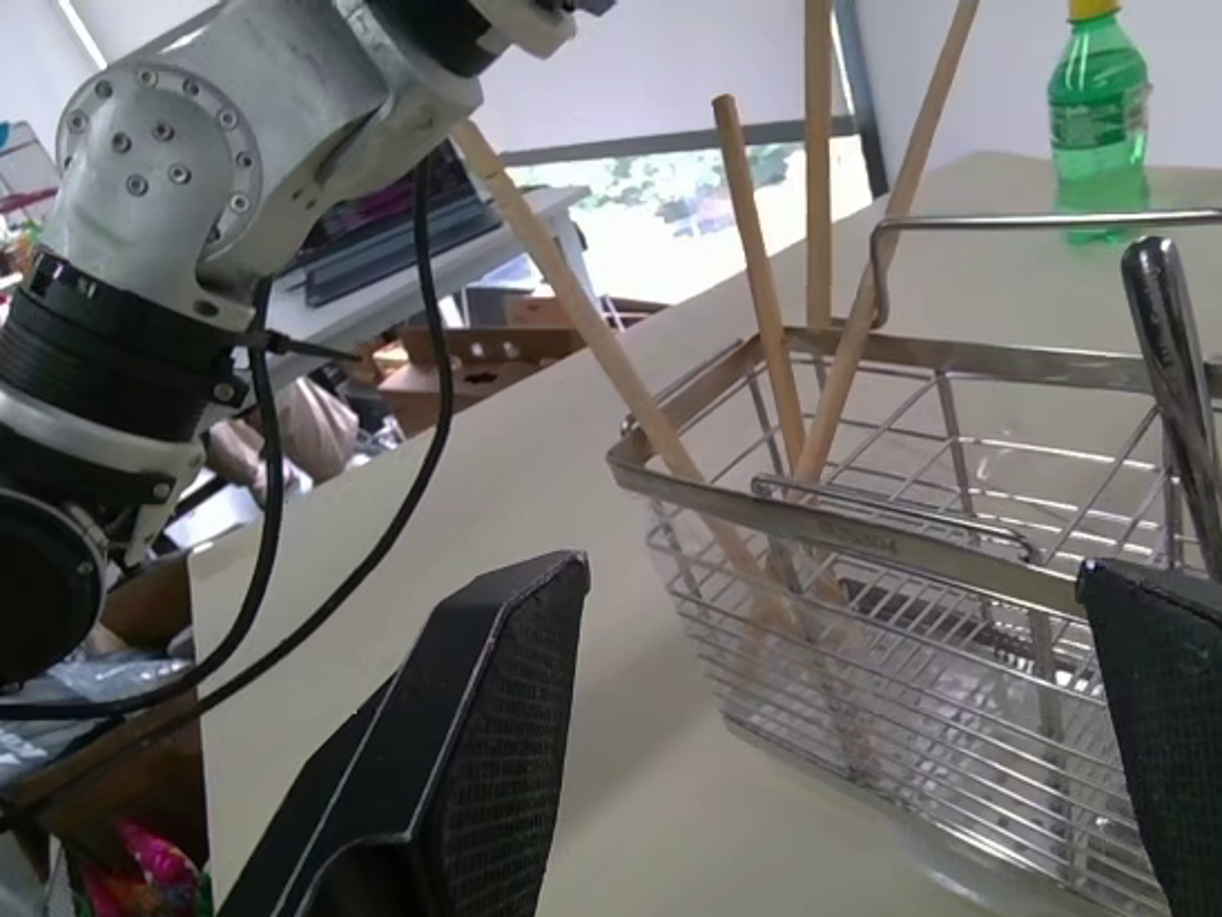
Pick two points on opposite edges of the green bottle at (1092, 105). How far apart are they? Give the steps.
Real size ≈ 6.2 cm
Opposite edges: (1051, 105), (1147, 105)
Size in the image = 1147 - 1051 = 96 px
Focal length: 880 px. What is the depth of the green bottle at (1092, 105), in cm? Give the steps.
Depth = focal length * real size / size in the image = 880 * 6.2 / 96 = 56.8 cm
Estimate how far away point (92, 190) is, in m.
0.233
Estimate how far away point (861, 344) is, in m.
0.281
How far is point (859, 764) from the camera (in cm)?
31.0
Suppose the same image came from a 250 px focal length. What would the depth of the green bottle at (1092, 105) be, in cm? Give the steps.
Depth = focal length * real size / size in the image = 250 * 6.2 / 96 = 16.1 cm
